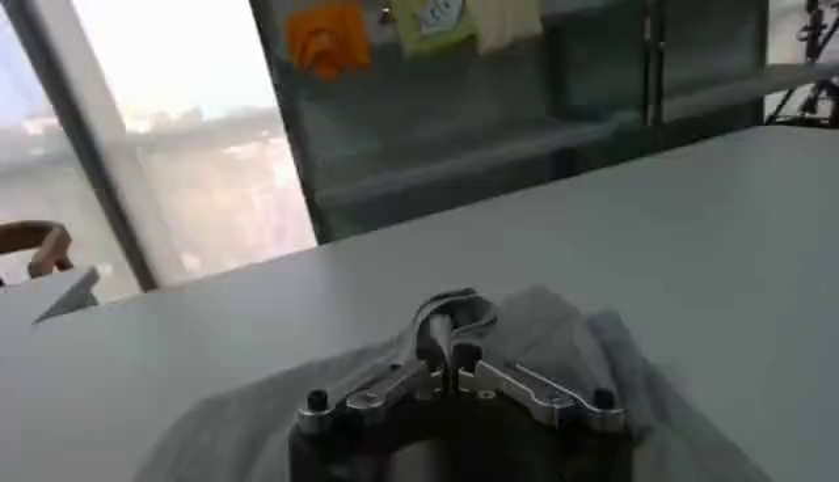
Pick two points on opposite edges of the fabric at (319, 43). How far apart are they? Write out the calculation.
True span ≈ 18.4 cm
Endpoints: (288, 50), (365, 34)
Span in pixels = √((365 − 288)² + (50 − 34)²) = 79 px
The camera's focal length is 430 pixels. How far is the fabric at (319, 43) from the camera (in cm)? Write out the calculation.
Distance from the camera = focal length × true span ÷ span in pixels = 430 × 18.4 ÷ 79 = 100.2 cm
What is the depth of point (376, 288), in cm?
46.6
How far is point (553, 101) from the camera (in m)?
1.571
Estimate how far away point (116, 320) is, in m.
0.504
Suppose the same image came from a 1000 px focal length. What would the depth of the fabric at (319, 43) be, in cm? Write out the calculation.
Distance from the camera = focal length × true span ÷ span in pixels = 1000 × 18.4 ÷ 79 = 232.9 cm
